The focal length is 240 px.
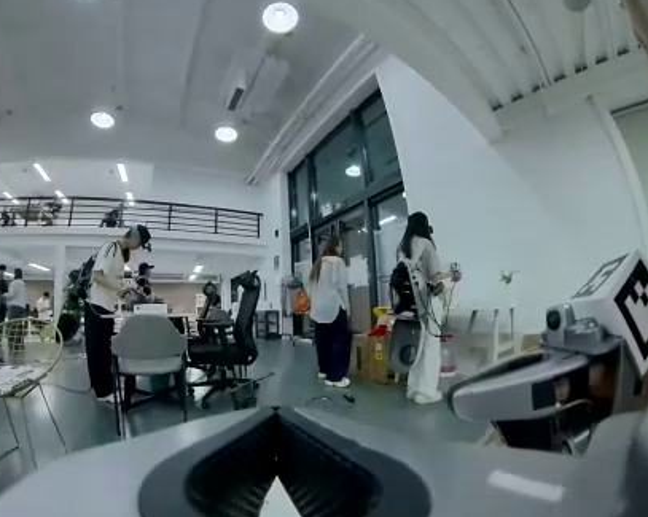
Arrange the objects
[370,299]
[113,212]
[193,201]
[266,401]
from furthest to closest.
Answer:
1. [193,201]
2. [113,212]
3. [370,299]
4. [266,401]

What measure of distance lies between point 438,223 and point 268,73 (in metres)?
4.12

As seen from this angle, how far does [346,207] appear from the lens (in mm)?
4512

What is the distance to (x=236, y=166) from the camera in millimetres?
6534

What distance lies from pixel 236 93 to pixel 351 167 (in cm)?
254.6

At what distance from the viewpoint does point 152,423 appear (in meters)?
1.12

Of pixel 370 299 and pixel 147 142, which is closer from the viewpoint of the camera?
pixel 370 299

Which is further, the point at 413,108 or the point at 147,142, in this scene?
the point at 147,142

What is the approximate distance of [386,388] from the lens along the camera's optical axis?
212.2 centimetres

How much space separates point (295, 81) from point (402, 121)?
276.9cm

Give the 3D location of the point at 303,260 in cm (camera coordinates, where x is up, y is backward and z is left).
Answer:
(-3.1, -561.4, 47.6)

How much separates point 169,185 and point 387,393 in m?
6.78

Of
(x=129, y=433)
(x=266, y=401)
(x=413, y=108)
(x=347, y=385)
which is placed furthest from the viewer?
(x=413, y=108)

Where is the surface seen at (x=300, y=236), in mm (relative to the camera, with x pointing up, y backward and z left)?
(537, -5731, 558)

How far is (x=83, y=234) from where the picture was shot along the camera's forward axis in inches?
140.73

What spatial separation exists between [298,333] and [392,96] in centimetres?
494.2

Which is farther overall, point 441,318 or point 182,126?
point 182,126

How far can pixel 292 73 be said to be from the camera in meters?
4.38

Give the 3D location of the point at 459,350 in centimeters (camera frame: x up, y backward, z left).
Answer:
(-86.7, -219.0, -137.1)

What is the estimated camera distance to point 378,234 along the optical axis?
407.3 centimetres

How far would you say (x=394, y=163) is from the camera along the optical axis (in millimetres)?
3922

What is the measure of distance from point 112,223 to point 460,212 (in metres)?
6.81

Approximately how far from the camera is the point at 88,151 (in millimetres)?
4279
